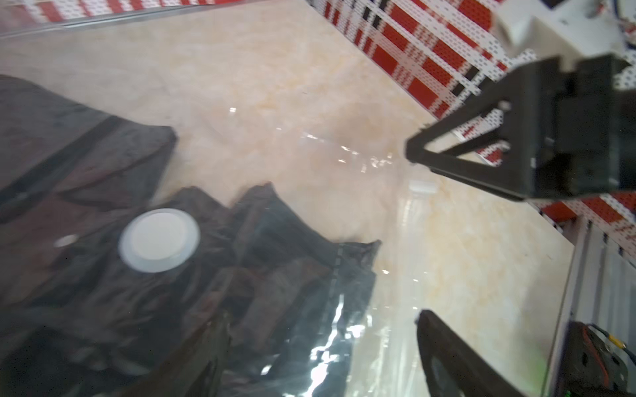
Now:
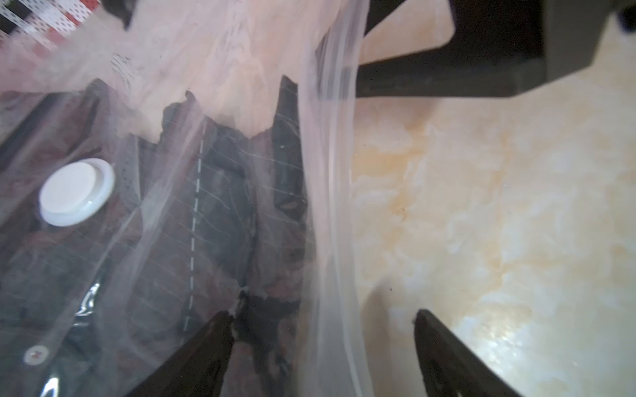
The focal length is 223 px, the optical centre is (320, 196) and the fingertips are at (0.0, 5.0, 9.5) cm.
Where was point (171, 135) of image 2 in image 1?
[258, 213]
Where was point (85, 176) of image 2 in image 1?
[179, 228]
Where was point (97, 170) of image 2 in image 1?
[188, 226]
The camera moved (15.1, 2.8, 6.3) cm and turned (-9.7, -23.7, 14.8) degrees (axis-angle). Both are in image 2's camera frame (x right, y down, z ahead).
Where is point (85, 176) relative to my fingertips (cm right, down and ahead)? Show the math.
In image 1: (179, 228)
Lens distortion: small
Without the rotation = (179, 228) rotated by (9.7, 23.7, -14.8) degrees = (293, 207)
Shift in x = 293 - 85 = 208 px
Pixels from centre = 293 - 320 = -27 px
Depth = (focal length · move right - pixels from centre · move ahead) / shift = (223 · 15.1 - (-27) · 6.3) / 208 = (3367.3 - (-170.1)) / 208 = 3537.4 / 208 = 17.0 cm
Right of the camera ≈ -18.1 cm
Down from the camera ≈ -1.4 cm
Offset = (right, down, depth) - fingertips = (-18.1, -1.4, 17.0) - (0.0, 5.0, 9.5) = (-18.1, -6.4, 7.5) cm
Between the fingers? no
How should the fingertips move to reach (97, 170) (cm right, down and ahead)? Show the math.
In image 1: (188, 226)
Lens distortion: small
Without the rotation = (188, 226) rotated by (9.7, 23.7, -14.8) degrees = (299, 204)
Shift in x = 299 - 97 = 202 px
Pixels from centre = 299 - 320 = -21 px
Depth = (focal length · move right - pixels from centre · move ahead) / shift = (223 · 15.1 - (-21) · 6.3) / 202 = (3367.3 - (-132.3)) / 202 = 3499.6 / 202 = 17.3 cm
Right of the camera ≈ -17.4 cm
Down from the camera ≈ -1.9 cm
Offset = (right, down, depth) - fingertips = (-17.4, -1.9, 17.3) - (0.0, 5.0, 9.5) = (-17.4, -6.9, 7.8) cm
Between the fingers? no
